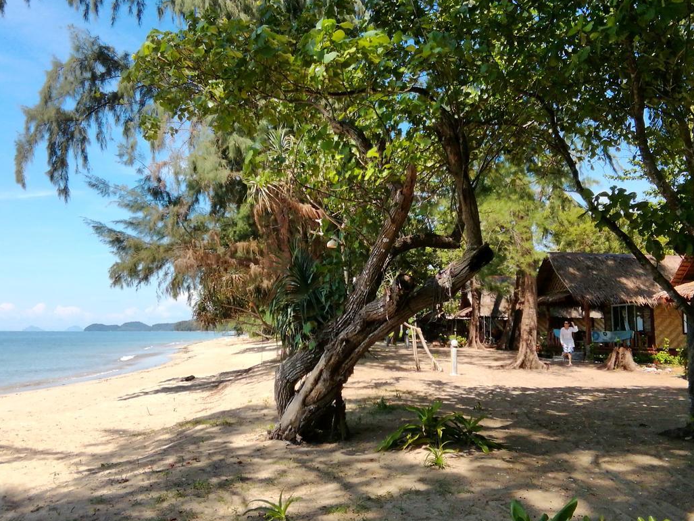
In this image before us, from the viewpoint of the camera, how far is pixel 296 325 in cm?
644

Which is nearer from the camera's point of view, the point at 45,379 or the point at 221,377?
the point at 221,377

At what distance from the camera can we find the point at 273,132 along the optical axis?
6.85 metres

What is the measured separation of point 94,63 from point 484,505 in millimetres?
13939

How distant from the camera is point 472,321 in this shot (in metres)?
23.3

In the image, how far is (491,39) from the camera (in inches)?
242

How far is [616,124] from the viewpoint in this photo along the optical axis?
275 inches

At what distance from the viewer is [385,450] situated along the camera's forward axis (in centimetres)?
568

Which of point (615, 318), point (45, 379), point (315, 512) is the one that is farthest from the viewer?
point (45, 379)

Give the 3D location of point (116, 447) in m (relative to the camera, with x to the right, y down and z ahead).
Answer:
(-3.31, 2.69, 7.88)

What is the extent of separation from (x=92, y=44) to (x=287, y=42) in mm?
10753

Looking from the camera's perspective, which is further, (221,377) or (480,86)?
(221,377)

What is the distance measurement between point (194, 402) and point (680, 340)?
1685cm

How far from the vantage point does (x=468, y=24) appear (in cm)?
582

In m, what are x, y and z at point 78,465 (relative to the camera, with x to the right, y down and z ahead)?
(-3.38, 2.58, 6.90)

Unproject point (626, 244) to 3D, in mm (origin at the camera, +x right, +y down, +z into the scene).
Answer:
(3124, -181, 6076)

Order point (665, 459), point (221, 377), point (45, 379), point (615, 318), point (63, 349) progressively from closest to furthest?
point (665, 459) < point (221, 377) < point (615, 318) < point (45, 379) < point (63, 349)

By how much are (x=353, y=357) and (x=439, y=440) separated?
1.23 m

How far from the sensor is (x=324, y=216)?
772 centimetres

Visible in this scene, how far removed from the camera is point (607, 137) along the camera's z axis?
7.58 meters

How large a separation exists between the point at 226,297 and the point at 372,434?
6.56 metres

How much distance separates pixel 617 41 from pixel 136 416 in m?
10.1

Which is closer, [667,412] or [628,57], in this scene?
[628,57]
